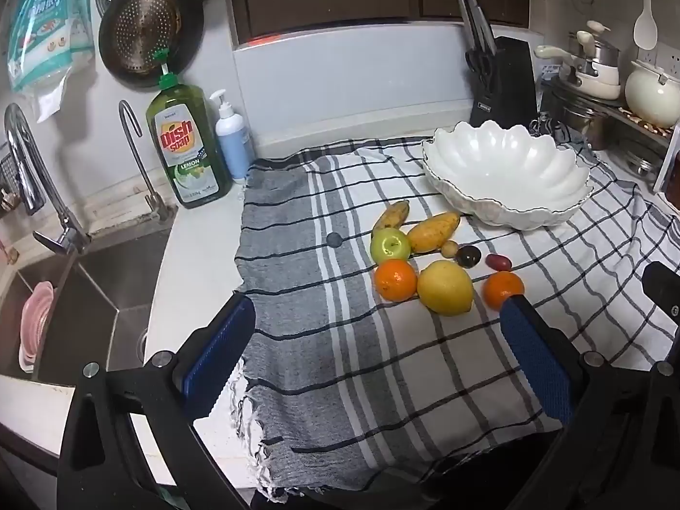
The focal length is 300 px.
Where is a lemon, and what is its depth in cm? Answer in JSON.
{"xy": [445, 287], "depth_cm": 28.2}
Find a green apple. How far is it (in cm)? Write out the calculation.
Position in the image: (391, 246)
Endpoints: (369, 247), (409, 242)
Apparent size = √((409 − 369)² + (247 − 242)²) = 40 px
Actual size ≈ 4.7 cm
Distance from the camera = focal length × actual size ÷ apparent size = 300 × 4.7 ÷ 40 = 35.2 cm
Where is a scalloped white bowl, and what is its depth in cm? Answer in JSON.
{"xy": [507, 174], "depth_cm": 51.0}
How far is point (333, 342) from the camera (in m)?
0.288
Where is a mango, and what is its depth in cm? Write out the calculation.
Position in the image: (434, 232)
Endpoints: (430, 217), (441, 248)
Apparent size = √((441 − 430)² + (248 − 217)²) = 33 px
Actual size ≈ 4.1 cm
Distance from the camera = focal length × actual size ÷ apparent size = 300 × 4.1 ÷ 33 = 37.3 cm
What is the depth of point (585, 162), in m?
0.541
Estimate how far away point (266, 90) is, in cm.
52.7
